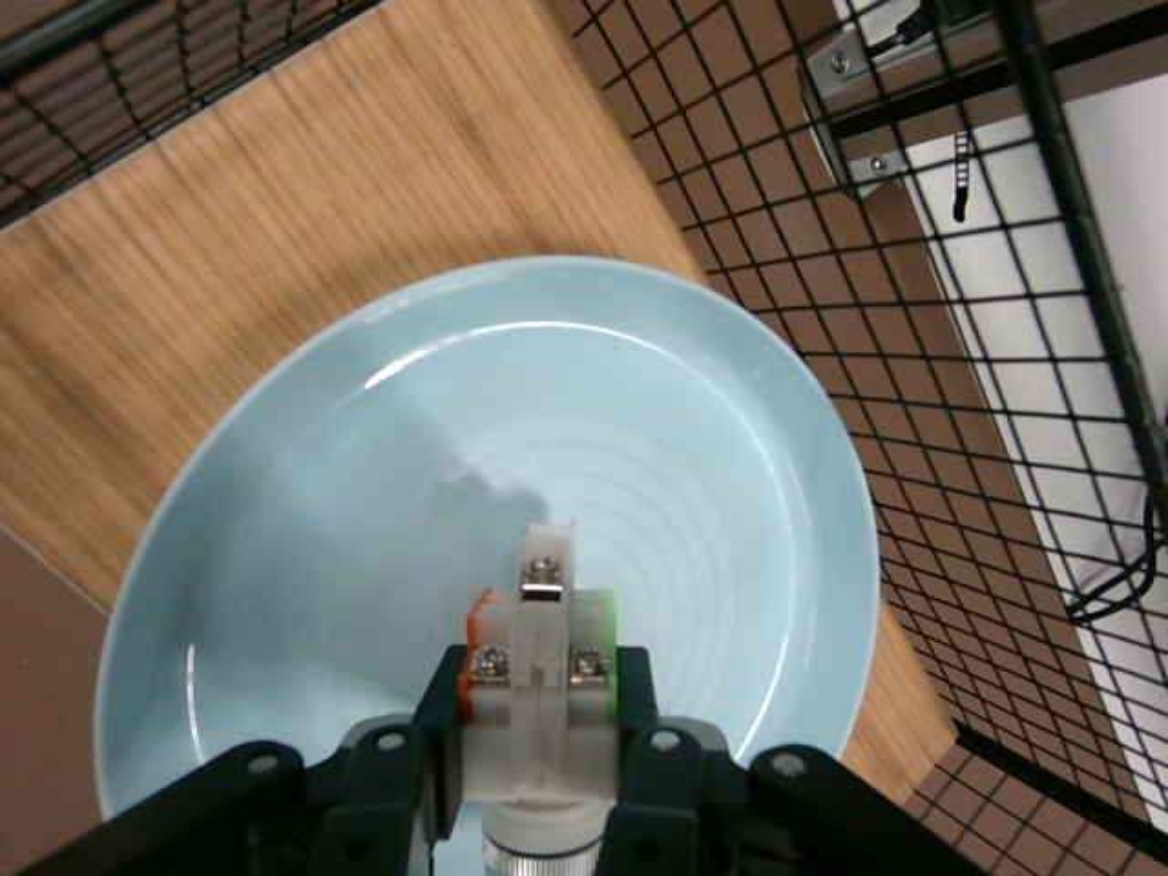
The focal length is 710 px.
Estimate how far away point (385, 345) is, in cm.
14.0
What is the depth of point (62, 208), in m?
0.12
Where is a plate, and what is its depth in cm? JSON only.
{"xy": [694, 438], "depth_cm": 18.1}
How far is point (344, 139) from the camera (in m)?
0.14
